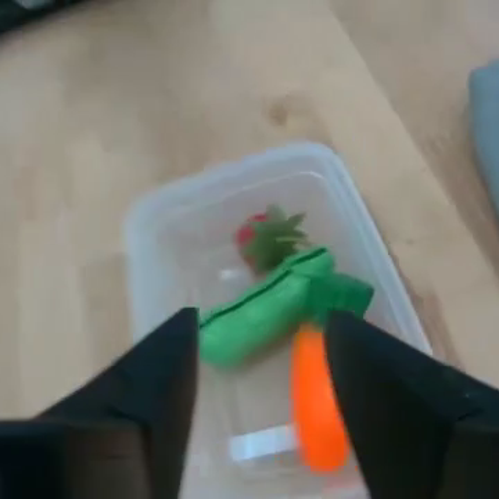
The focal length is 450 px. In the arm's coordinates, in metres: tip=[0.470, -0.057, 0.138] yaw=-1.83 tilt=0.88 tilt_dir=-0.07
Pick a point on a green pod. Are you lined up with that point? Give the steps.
Green pod: at (251, 320)
Where the gripper would land, going straight down: (302, 412)
Error right in the picture ≈ -0.021 m
Error up in the picture ≈ 0.045 m
Picture right, in the arm's axes = (cos(yaw), sin(yaw)) = (cos(-1.83), sin(-1.83)) = (-0.256, -0.967)
Picture up, in the arm's axes = (-sin(yaw), cos(yaw)) = (0.967, -0.256)
Move = error right × picture right + error up × picture up = -0.021 × (-0.256, -0.967) + 0.045 × (0.967, -0.256) = (0.049, 0.009) m
New position = tip + move = (0.470, -0.057) + (0.049, 0.009) = (0.519, -0.048) m
Distance to move = √(0.049² + 0.009²) = 0.050 m
Lined up (within 0.02 m)? 0.050 ≥ 0.02, so no
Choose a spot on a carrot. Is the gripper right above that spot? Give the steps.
Carrot: at (322, 435)
Where the gripper would land, going straight down: (302, 412)
Error right in the picture ≈ 0.008 m
Error up in the picture ≈ -0.009 m
Picture right, in the arm's axes = (cos(yaw), sin(yaw)) = (cos(-1.83), sin(-1.83)) = (-0.256, -0.967)
Picture up, in the arm's axes = (-sin(yaw), cos(yaw)) = (0.967, -0.256)
Move = error right × picture right + error up × picture up = 0.008 × (-0.256, -0.967) + (-0.009) × (0.967, -0.256) = (-0.011, -0.005) m
New position = tip + move = (0.470, -0.057) + (-0.011, -0.005) = (0.459, -0.062) m
Distance to move = √((-0.011)² + (-0.005)²) = 0.012 m
Lined up (within 0.02 m)? 0.012 < 0.02, so yes
